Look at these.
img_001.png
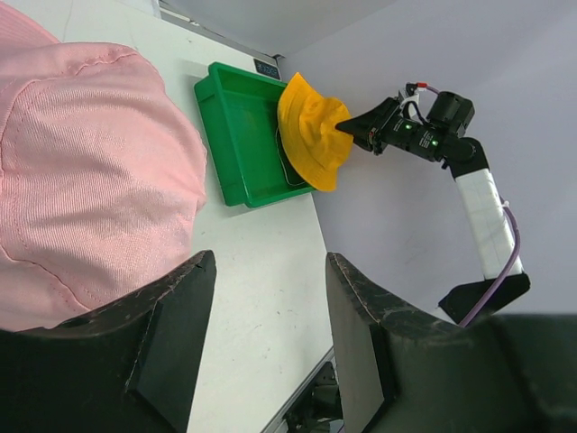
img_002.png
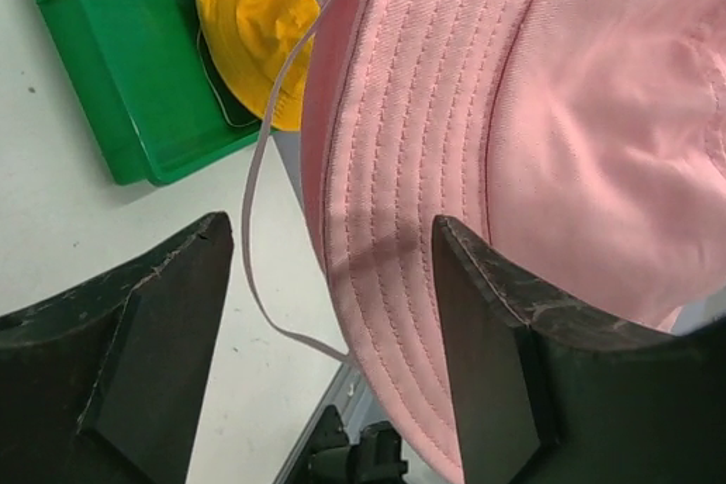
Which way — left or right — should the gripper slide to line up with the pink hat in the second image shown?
right
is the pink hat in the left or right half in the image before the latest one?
left
